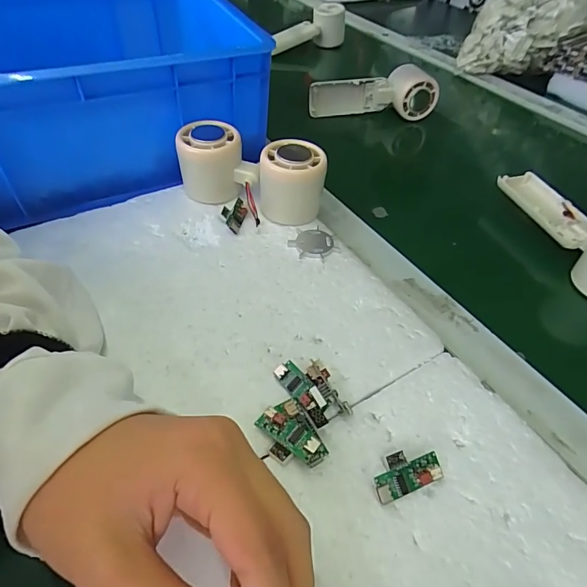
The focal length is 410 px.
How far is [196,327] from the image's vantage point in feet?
0.940

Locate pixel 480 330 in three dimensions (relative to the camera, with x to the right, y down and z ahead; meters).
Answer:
(0.142, 0.028, 0.313)

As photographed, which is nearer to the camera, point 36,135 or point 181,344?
point 181,344

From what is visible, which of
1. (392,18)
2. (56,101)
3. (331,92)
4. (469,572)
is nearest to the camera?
(469,572)

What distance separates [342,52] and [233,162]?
1.718 feet

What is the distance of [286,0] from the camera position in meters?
1.016

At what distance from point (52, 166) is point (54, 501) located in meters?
0.291

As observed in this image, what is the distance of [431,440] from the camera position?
241 mm

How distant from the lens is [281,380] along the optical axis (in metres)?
0.256

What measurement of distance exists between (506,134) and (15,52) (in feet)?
2.409

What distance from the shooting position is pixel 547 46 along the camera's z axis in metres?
0.621

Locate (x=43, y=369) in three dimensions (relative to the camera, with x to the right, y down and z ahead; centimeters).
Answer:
(-11.1, 3.4, 18.3)

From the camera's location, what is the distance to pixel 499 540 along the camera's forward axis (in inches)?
8.20

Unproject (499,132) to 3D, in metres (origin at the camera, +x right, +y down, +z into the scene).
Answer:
(0.364, -0.286, 0.728)

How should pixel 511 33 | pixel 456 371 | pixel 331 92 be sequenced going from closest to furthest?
pixel 456 371, pixel 331 92, pixel 511 33

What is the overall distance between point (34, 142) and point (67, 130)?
0.027m

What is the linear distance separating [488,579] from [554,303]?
265 millimetres

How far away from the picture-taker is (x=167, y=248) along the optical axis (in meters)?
0.340

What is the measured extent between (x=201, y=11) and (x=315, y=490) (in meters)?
0.467

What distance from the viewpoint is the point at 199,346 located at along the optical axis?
276 mm

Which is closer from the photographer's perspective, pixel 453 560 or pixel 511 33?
pixel 453 560

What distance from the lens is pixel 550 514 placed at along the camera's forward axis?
0.218 m
